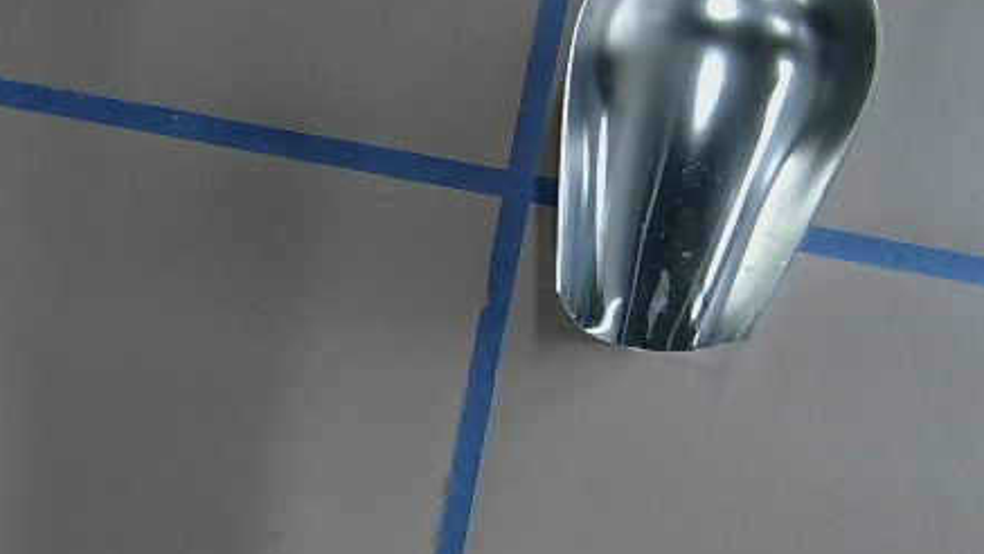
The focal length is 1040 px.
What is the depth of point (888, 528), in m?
0.37
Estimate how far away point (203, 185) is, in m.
0.38
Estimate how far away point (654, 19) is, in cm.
34.1
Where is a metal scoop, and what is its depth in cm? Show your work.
Pixel: (714, 129)
Endpoints: (571, 42), (874, 64)
Span in pixels = sqrt((874 - 571)**2 + (64 - 42)**2) = 304 px
Physical span ~ 9.5 cm
Depth = focal length * physical span / span in pixels = 1040 * 9.5 / 304 = 32.5 cm
